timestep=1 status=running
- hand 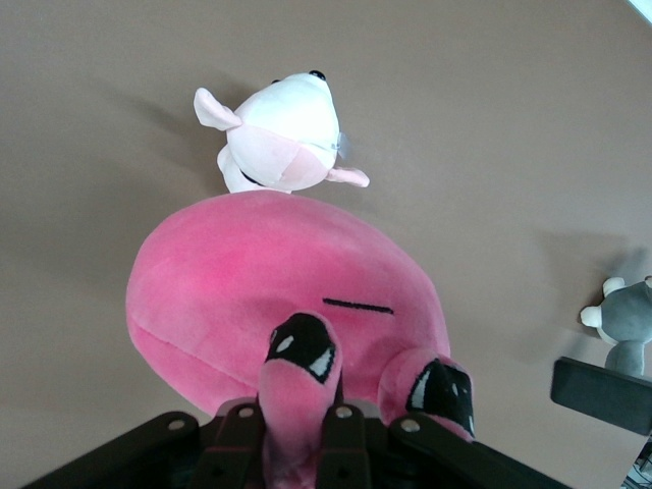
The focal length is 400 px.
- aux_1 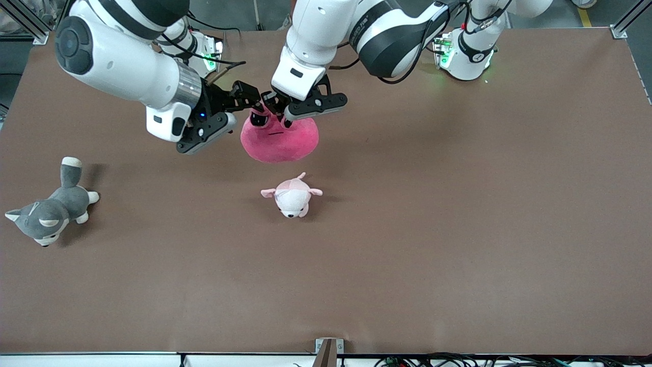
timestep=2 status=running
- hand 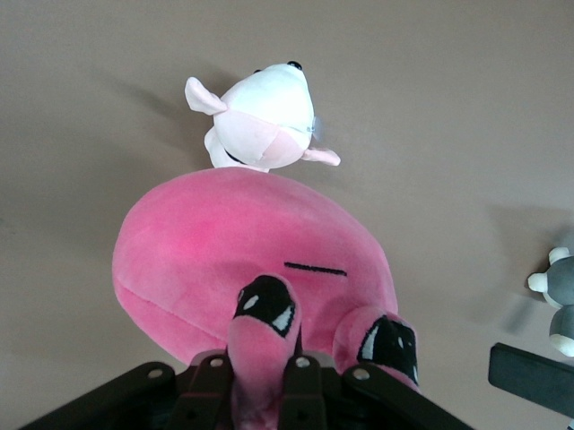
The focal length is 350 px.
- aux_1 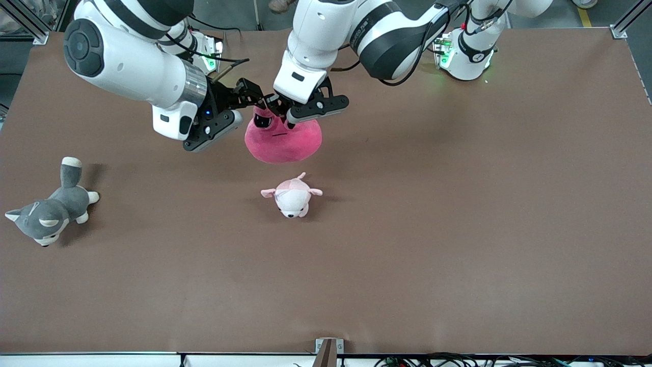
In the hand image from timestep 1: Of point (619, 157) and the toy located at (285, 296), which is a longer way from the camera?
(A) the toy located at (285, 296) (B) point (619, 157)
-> (B)
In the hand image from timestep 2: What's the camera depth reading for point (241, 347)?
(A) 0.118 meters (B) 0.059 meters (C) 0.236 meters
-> (A)
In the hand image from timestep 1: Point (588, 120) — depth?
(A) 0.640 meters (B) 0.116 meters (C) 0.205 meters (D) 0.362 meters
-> (A)
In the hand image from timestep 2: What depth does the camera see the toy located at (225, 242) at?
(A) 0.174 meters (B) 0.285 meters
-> (A)
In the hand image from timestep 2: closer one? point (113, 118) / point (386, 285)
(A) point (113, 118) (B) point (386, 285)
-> (B)
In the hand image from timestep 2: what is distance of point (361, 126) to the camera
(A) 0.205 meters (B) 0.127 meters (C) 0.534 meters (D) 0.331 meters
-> (C)
